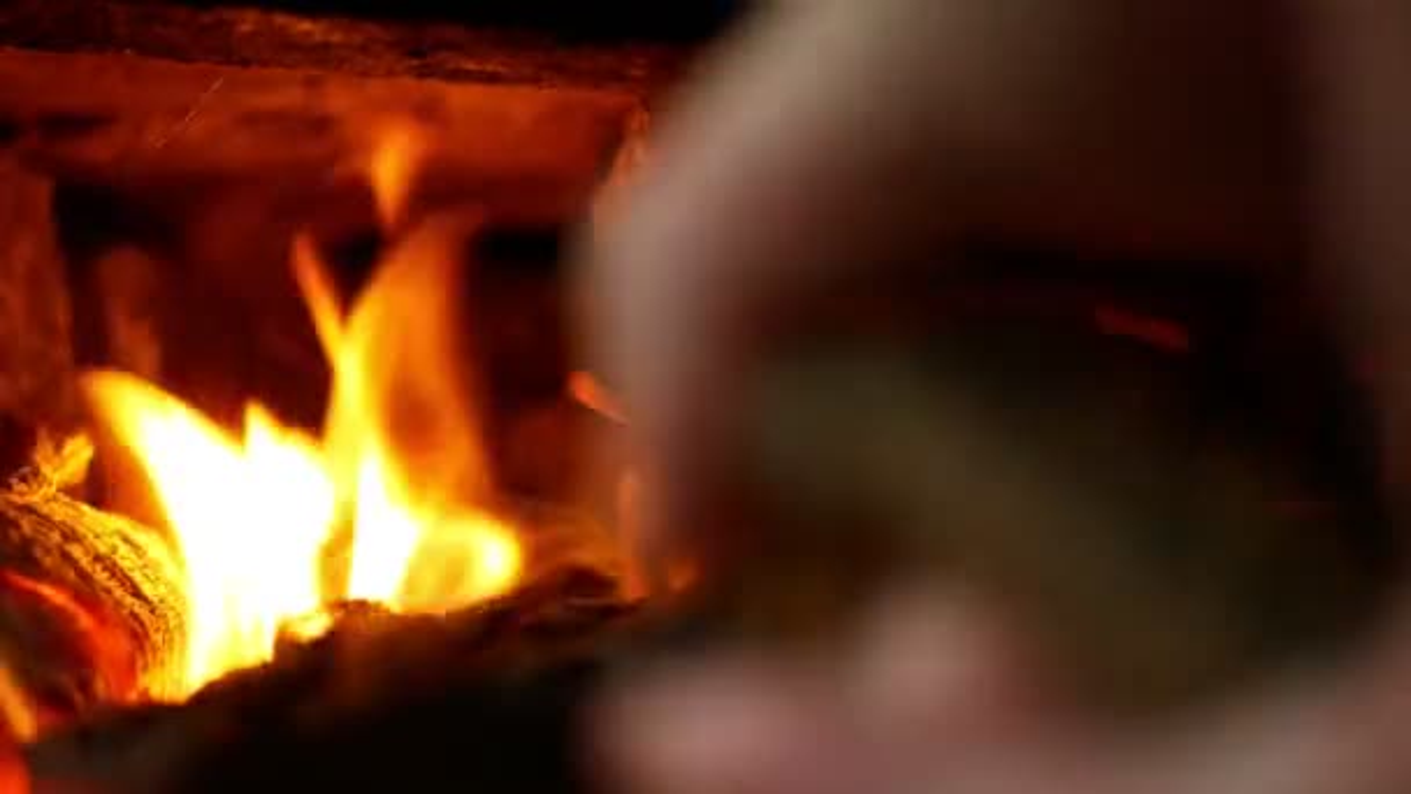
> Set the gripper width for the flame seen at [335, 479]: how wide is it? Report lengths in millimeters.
155 mm
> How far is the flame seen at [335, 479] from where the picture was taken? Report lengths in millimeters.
988 mm or so.
